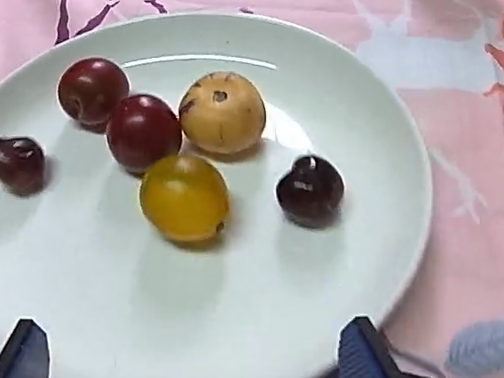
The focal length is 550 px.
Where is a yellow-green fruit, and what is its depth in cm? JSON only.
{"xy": [185, 198], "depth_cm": 23.9}
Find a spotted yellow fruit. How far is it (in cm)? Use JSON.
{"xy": [223, 114], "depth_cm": 27.2}
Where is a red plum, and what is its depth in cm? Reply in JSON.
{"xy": [145, 131], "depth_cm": 27.1}
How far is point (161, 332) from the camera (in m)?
0.232
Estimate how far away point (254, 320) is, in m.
0.229
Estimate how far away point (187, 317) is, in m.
0.235
